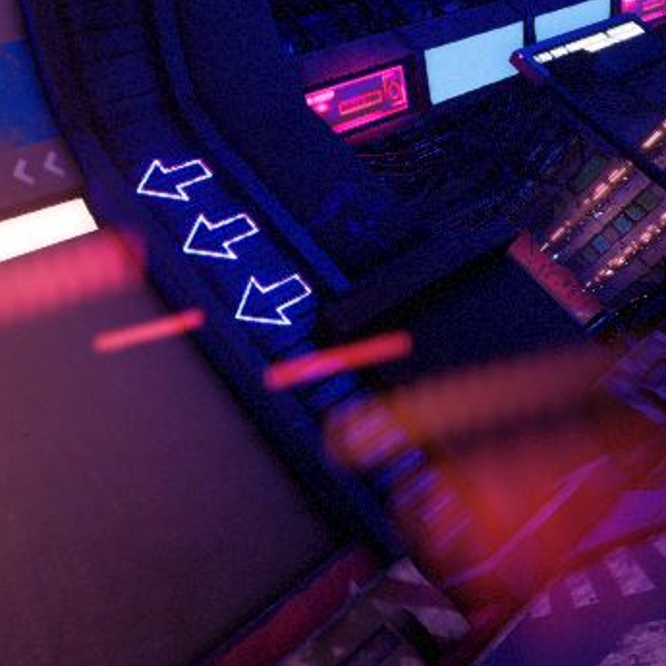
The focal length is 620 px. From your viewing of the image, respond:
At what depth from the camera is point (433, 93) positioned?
17256 mm

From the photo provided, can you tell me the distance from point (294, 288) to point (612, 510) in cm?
526

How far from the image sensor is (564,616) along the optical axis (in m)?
5.60

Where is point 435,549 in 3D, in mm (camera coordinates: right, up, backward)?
(1269, -2846, -8404)

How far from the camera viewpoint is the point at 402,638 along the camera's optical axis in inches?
241

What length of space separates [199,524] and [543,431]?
5191 mm

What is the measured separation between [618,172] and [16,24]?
49.5m

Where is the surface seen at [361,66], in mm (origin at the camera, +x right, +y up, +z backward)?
(568, 6391, -15293)

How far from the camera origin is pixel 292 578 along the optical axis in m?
8.03

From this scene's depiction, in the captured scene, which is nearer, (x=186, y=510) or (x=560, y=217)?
(x=186, y=510)

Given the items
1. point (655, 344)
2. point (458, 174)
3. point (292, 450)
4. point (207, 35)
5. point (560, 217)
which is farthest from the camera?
point (560, 217)

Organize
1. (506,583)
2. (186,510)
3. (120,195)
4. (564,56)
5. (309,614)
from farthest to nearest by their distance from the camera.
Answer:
(564,56) > (120,195) > (186,510) > (309,614) > (506,583)

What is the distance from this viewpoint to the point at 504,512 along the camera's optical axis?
868 centimetres

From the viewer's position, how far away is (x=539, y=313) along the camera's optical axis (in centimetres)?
1105

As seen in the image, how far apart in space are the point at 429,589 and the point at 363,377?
354cm

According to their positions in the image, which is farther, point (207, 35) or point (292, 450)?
point (207, 35)

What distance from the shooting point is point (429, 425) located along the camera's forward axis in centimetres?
901

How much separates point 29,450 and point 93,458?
32.5 inches

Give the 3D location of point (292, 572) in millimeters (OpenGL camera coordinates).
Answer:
(-578, -3144, -8068)

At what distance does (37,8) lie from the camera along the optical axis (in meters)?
8.81

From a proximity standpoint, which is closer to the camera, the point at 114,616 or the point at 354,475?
the point at 114,616

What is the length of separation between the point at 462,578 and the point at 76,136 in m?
8.52

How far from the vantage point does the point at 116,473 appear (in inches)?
307
